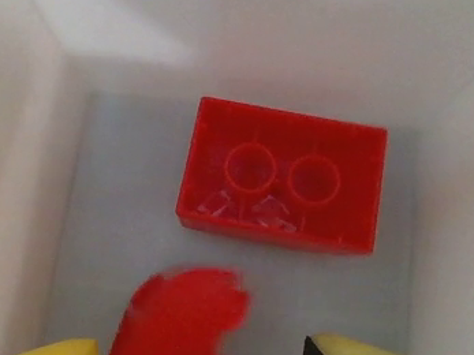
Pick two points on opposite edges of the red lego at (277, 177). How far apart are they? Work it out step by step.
Physical size ≈ 4.8 cm
Opposite edges: (187, 161), (379, 195)
Size in the image = √((379 - 187)² + (195 - 161)²) = 195 px
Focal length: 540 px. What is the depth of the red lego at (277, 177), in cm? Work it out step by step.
Depth = focal length × physical size / size in the image = 540 × 4.8 / 195 = 13.3 cm
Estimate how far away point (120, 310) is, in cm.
15.0
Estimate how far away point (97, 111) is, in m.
0.163
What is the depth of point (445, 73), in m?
0.116
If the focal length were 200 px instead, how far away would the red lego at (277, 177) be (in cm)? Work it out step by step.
Depth = focal length × physical size / size in the image = 200 × 4.8 / 195 = 4.9 cm
